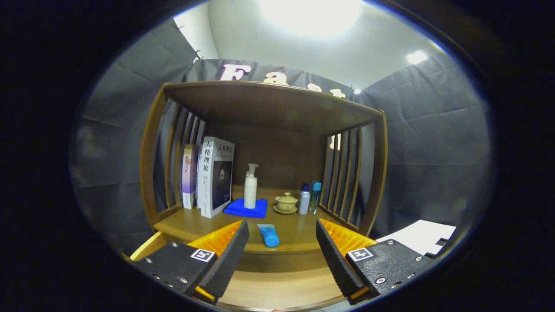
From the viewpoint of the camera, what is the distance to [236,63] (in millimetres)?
974

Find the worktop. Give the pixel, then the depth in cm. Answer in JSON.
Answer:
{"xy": [298, 232], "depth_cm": 34.7}

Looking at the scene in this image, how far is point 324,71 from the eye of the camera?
1193 mm

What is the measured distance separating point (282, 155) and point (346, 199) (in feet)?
1.066

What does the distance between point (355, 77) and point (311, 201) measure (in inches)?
66.41

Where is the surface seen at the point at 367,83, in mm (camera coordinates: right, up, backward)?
(1031, 1060, -1189)

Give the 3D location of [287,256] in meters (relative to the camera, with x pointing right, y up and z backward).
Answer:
(0.015, -0.234, -0.240)

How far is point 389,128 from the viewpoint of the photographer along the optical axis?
34.58 inches

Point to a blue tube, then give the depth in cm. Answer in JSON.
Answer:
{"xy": [269, 234], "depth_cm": 27.6}

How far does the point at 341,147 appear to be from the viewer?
474 millimetres

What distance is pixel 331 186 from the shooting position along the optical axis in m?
0.512

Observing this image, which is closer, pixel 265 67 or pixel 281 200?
pixel 281 200

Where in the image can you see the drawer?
(277, 285)

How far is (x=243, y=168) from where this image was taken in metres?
0.572

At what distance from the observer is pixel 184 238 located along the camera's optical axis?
213mm

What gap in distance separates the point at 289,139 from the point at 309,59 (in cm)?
136.3

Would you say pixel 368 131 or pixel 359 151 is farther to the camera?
pixel 368 131

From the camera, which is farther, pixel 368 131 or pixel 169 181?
pixel 368 131

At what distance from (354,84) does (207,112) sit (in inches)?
64.38

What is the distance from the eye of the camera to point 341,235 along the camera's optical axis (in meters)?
0.102
